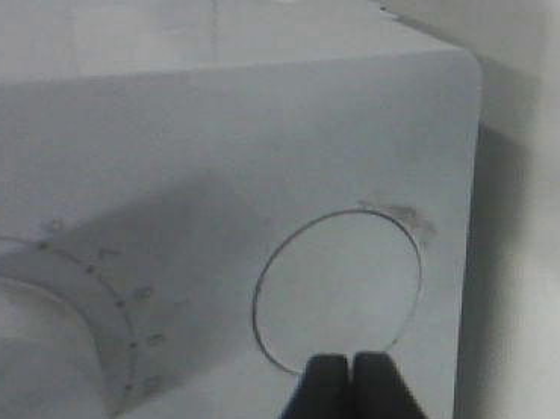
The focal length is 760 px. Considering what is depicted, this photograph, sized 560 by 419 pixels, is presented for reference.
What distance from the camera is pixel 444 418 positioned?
16.6 centimetres

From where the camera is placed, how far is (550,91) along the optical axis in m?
0.147

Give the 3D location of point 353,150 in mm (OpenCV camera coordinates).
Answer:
(13, -11, 134)

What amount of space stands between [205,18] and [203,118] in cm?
4.6

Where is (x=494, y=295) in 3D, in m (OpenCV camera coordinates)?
(0.050, 0.020, 0.174)

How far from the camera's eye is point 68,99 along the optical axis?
115 millimetres

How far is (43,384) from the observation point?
11.1cm

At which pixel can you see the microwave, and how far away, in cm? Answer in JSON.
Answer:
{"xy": [162, 14], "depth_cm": 16.3}

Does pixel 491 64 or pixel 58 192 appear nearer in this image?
pixel 58 192

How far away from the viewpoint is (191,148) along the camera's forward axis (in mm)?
123

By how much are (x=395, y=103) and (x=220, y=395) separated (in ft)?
0.205

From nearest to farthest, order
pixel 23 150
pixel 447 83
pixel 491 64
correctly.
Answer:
pixel 23 150, pixel 447 83, pixel 491 64

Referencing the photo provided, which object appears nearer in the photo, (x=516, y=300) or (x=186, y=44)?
(x=186, y=44)

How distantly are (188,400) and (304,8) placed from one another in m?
0.091

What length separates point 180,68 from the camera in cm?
12.0

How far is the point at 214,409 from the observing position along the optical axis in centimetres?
14.2

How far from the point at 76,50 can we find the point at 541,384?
0.116m

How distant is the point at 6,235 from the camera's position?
118 millimetres
